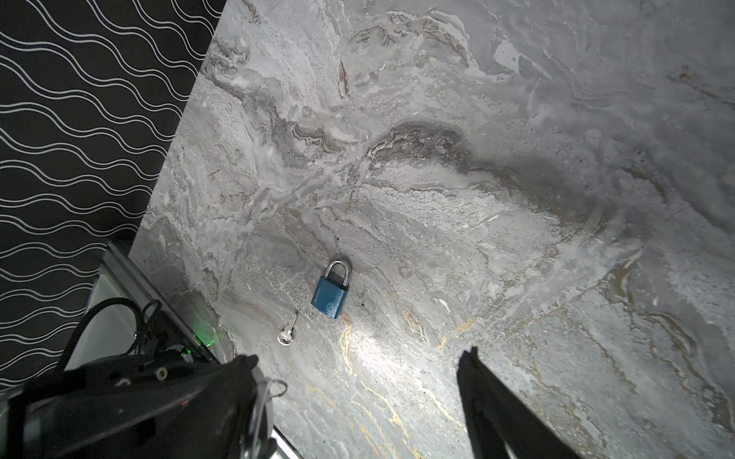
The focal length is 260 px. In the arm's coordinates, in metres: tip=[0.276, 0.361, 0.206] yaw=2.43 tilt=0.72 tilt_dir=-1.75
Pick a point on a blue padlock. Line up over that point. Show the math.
Blue padlock: pixel (327, 300)
Spot straight below the gripper: (425, 299)
Gap right in the image ~ -0.109 m
Gap up in the image ~ -0.005 m
Image right, in the arm's axes = (cos(yaw), sin(yaw)) = (cos(2.43), sin(2.43)) = (-0.757, 0.653)
Image up, in the arm's axes = (-sin(yaw), cos(yaw)) = (-0.653, -0.757)
Move = gap right * image right + gap up * image up = -0.109 * (-0.757, 0.653) + (-0.005) * (-0.653, -0.757) = (0.086, -0.067) m
Goal = tip + move = (0.276, 0.361) + (0.086, -0.067) = (0.362, 0.294) m
Length of the move = sqrt(0.086**2 + (-0.067)**2) = 0.109 m
Lined up before the move (within 0.02 m)? 0.109 >= 0.02, so no
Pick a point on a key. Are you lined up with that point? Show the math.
Key: pixel (287, 335)
Spot straight below the gripper: (425, 299)
Gap right in the image ~ -0.175 m
Gap up in the image ~ -0.052 m
Image right, in the arm's axes = (cos(yaw), sin(yaw)) = (cos(2.43), sin(2.43)) = (-0.757, 0.653)
Image up, in the arm's axes = (-sin(yaw), cos(yaw)) = (-0.653, -0.757)
Move = gap right * image right + gap up * image up = -0.175 * (-0.757, 0.653) + (-0.052) * (-0.653, -0.757) = (0.166, -0.075) m
Goal = tip + move = (0.276, 0.361) + (0.166, -0.075) = (0.442, 0.286) m
Length of the move = sqrt(0.166**2 + (-0.075)**2) = 0.182 m
Lined up (within 0.02 m)? 0.182 >= 0.02, so no
